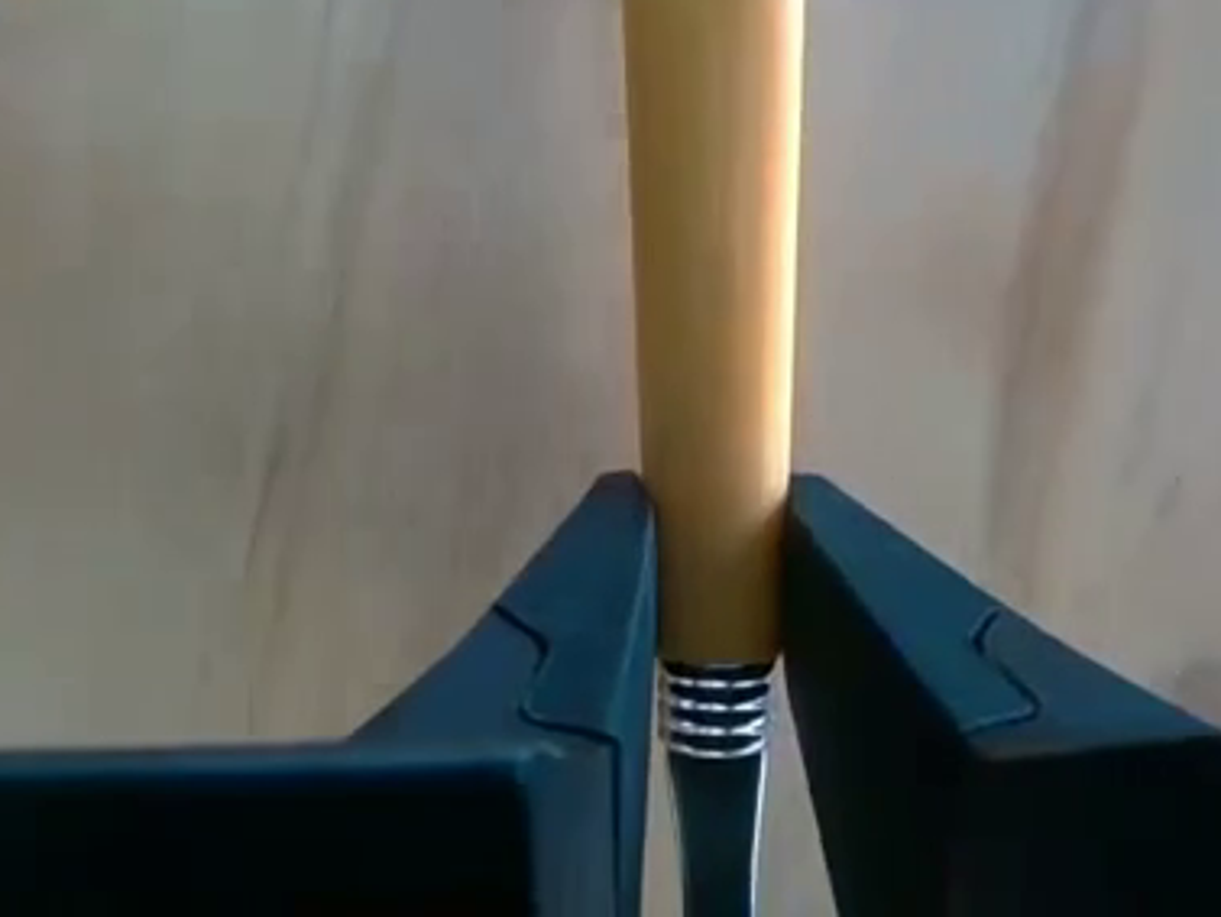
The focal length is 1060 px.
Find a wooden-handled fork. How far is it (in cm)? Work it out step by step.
Location: (707, 173)
Edges: (636, 333), (791, 333)
Size in the image = 791 - 636 = 155 px
True size: about 1.6 cm
Distance from the camera = focal length * true size / size in the image = 1060 * 1.6 / 155 = 10.9 cm
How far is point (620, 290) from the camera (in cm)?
12.3
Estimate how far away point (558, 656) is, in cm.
6.8
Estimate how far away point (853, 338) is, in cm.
12.5
